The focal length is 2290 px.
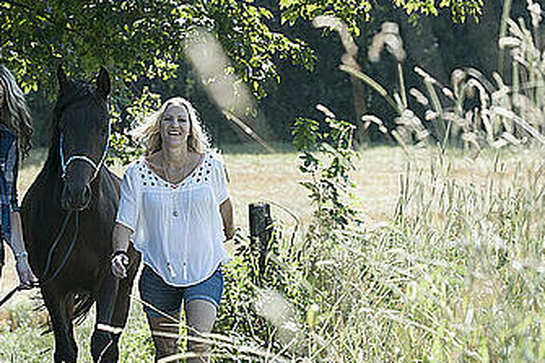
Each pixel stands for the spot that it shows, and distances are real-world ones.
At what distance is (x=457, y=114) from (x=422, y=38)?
6456 cm

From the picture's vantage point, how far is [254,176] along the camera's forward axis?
188 feet

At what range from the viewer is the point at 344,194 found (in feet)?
53.9

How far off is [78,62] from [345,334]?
8959mm

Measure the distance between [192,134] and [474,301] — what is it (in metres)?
4.14

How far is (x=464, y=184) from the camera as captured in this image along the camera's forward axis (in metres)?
8.90

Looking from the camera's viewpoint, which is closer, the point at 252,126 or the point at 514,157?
the point at 514,157

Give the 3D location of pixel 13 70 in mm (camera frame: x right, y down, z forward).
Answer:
(-2132, -912, 18859)

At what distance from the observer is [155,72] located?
63.7 ft

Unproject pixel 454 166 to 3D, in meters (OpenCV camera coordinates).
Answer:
(0.76, -0.06, 9.57)

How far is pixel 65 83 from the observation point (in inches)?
472

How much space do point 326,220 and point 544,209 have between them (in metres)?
7.21

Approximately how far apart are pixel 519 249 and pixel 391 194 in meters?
37.1

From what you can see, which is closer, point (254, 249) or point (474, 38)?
point (254, 249)

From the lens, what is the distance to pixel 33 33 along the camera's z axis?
17.7 metres

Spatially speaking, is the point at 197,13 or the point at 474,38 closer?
the point at 197,13

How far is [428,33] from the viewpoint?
6977 centimetres

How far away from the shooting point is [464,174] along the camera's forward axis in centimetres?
967

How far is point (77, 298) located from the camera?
1371cm

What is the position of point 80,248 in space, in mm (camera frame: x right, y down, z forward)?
(-1060, 368, 12658)

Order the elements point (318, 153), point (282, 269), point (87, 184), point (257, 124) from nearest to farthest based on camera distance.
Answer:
point (87, 184) < point (282, 269) < point (318, 153) < point (257, 124)

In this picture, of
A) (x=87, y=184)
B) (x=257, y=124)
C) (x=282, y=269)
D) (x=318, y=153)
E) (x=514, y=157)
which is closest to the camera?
(x=514, y=157)

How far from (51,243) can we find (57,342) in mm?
566
